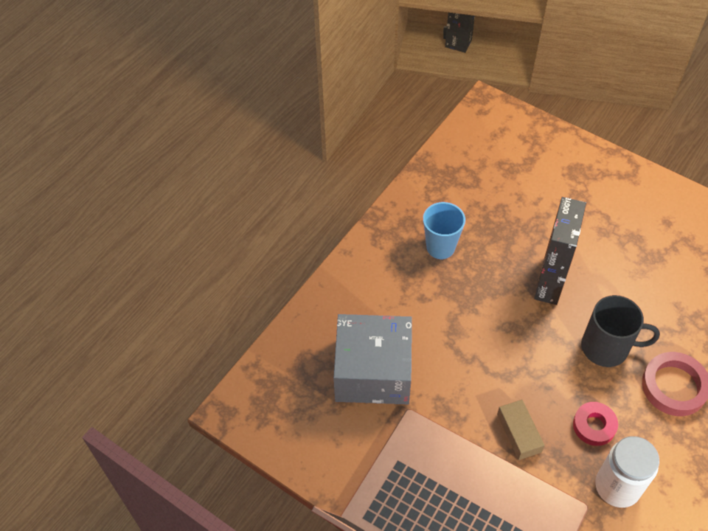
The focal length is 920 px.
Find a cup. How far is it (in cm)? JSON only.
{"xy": [442, 224], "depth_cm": 172.1}
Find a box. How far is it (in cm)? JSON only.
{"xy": [560, 250], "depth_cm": 152.9}
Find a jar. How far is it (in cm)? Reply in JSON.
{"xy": [627, 471], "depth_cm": 135.8}
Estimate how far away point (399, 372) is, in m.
1.491
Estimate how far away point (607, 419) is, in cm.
151.8
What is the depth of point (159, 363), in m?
2.434
